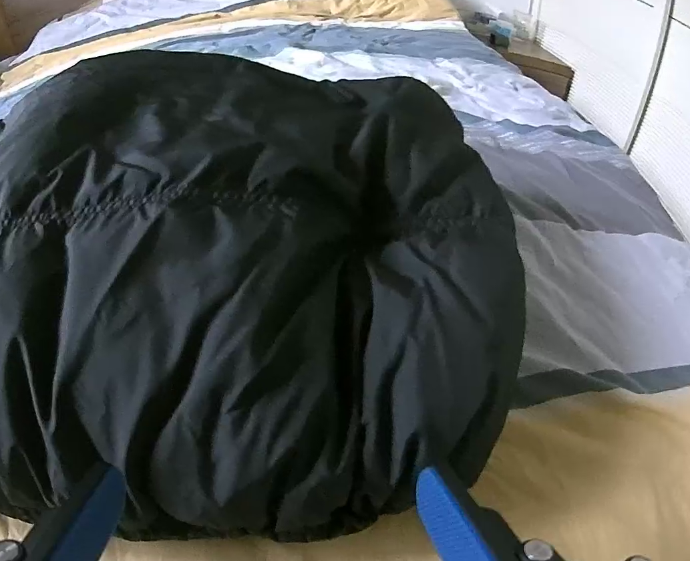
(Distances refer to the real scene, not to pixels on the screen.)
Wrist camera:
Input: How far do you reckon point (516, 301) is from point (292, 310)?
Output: The distance is about 4.5 in.
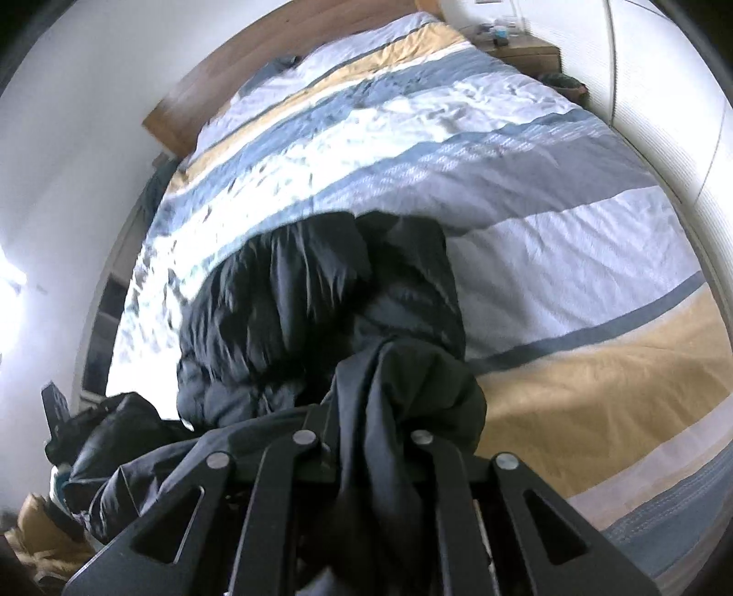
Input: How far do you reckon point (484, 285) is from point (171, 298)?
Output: The distance is about 32.4 in.
